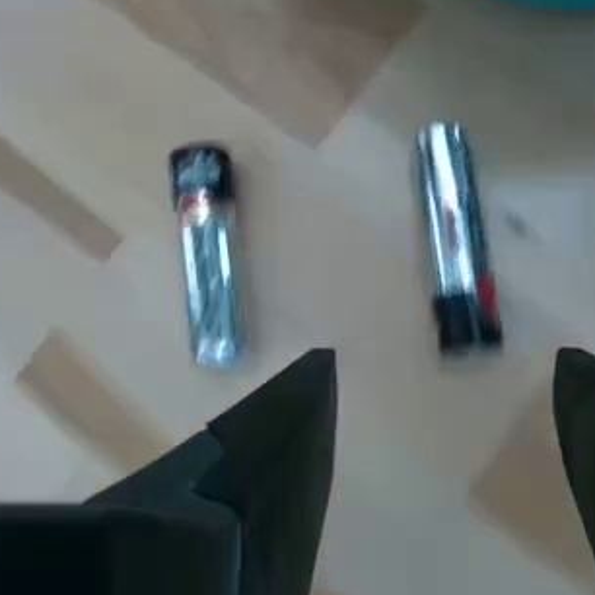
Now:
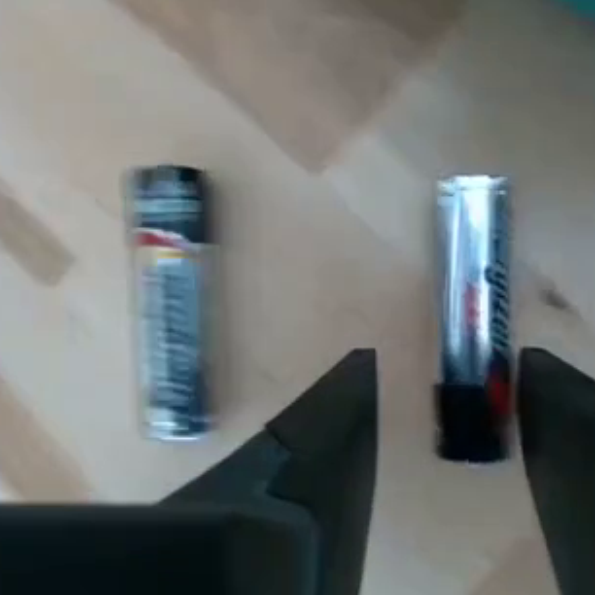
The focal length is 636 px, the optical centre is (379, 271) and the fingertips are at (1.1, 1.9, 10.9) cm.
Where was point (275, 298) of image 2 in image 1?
[292, 247]
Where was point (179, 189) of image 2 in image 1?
[206, 159]
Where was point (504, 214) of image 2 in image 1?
[468, 155]
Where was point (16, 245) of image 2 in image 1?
[71, 229]
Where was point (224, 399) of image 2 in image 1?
[256, 334]
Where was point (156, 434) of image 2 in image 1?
[203, 361]
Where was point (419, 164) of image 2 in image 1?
[400, 133]
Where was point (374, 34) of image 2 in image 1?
[351, 36]
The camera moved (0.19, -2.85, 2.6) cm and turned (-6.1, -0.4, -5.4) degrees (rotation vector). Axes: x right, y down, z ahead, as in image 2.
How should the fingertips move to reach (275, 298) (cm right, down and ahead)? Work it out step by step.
Match in image 1: (292, 247)
Lens distortion: small
Without the rotation = (292, 247) rotated by (6.1, 0.4, 5.4) degrees = (302, 171)
Disparity in y = 171 − 298 = -127 px
Pixels from centre = 171 − 271 = -100 px
Depth = (focal length × move down − pixels from centre × move ahead) / disparity = (636 × (-2.85) − (-100) × 2.6) / (-127) = (-1812.6 − (-260)) / (-127) = -1552.6 / (-127) = 12.2 cm
Right of the camera = (x − centre x) × depth / focal length = (275 − 379) × 12.2 / 636 = -2.0 cm
Down from the camera = (y − centre y) × depth / focal length = (298 − 271) × 12.2 / 636 = 0.5 cm
From the fingertips = (right, down, depth) − fingertips = (-2.0, 0.5, 12.2) − (1.1, 1.9, 10.9) = (-3.1, -1.4, 1.3) cm
Would closing now pinch that exact spot? no
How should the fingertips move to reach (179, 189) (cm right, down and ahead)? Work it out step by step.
Match in image 1: (206, 159)
Lens distortion: small
Without the rotation = (206, 159) rotated by (6.1, 0.4, 5.4) degrees = (221, 72)
Disparity in y = 72 − 189 = -117 px
Pixels from centre = 72 − 271 = -199 px
Depth = (focal length × move down − pixels from centre × move ahead) / disparity = (636 × (-2.85) − (-199) × 2.6) / (-117) = (-1812.6 − (-517.4)) / (-117) = -1295.2 / (-117) = 11.1 cm
Right of the camera = (x − centre x) × depth / focal length = (179 − 379) × 11.1 / 636 = -3.5 cm
Down from the camera = (y − centre y) × depth / focal length = (189 − 271) × 11.1 / 636 = -1.4 cm
From the fingertips = (right, down, depth) − fingertips = (-3.5, -1.4, 11.1) − (1.1, 1.9, 10.9) = (-4.6, -3.3, 0.2) cm
Would closing now pinch that exact spot? no
